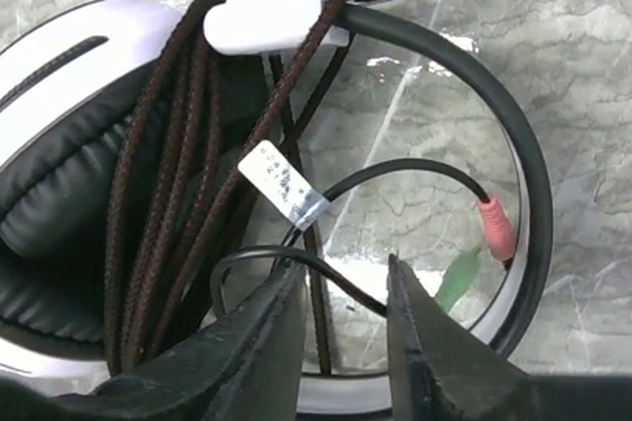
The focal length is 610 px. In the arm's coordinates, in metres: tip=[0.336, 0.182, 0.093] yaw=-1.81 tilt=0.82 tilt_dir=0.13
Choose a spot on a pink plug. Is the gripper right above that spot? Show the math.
Pink plug: pixel (497, 229)
Where the gripper would land: (434, 222)
Error right in the image ≈ 0.025 m
Error up in the image ≈ 0.001 m
Image right, in the arm's axes = (cos(yaw), sin(yaw)) = (cos(-1.81), sin(-1.81)) = (-0.237, -0.972)
Image up, in the arm's axes = (-sin(yaw), cos(yaw)) = (0.972, -0.237)
Move = error right × image right + error up × image up = 0.025 × (-0.237, -0.972) + 0.001 × (0.972, -0.237) = (-0.005, -0.025) m
New position = tip + move = (0.336, 0.182) + (-0.005, -0.025) = (0.331, 0.157) m
Distance to move = √((-0.005)² + (-0.025)²) = 0.025 m
Lined up (within 0.02 m)? 0.025 ≥ 0.02, so no
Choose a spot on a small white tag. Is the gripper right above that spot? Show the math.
Small white tag: pixel (263, 167)
Where the gripper would land: (434, 222)
Error right in the image ≈ -0.033 m
Error up in the image ≈ 0.024 m
Image right, in the arm's axes = (cos(yaw), sin(yaw)) = (cos(-1.81), sin(-1.81)) = (-0.237, -0.972)
Image up, in the arm's axes = (-sin(yaw), cos(yaw)) = (0.972, -0.237)
Move = error right × image right + error up × image up = -0.033 × (-0.237, -0.972) + 0.024 × (0.972, -0.237) = (0.031, 0.026) m
New position = tip + move = (0.336, 0.182) + (0.031, 0.026) = (0.367, 0.208) m
Distance to move = √(0.031² + 0.026²) = 0.040 m
Lined up (within 0.02 m)? 0.040 ≥ 0.02, so no
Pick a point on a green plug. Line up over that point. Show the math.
Green plug: pixel (458, 278)
Where the gripper would land: (434, 222)
Error right in the image ≈ 0.009 m
Error up in the image ≈ -0.020 m
Image right, in the arm's axes = (cos(yaw), sin(yaw)) = (cos(-1.81), sin(-1.81)) = (-0.237, -0.972)
Image up, in the arm's axes = (-sin(yaw), cos(yaw)) = (0.972, -0.237)
Move = error right × image right + error up × image up = 0.009 × (-0.237, -0.972) + (-0.020) × (0.972, -0.237) = (-0.022, -0.004) m
New position = tip + move = (0.336, 0.182) + (-0.022, -0.004) = (0.314, 0.178) m
Distance to move = √((-0.022)² + (-0.004)²) = 0.022 m
Lined up to begin with (within 0.02 m)? 0.022 ≥ 0.02, so no
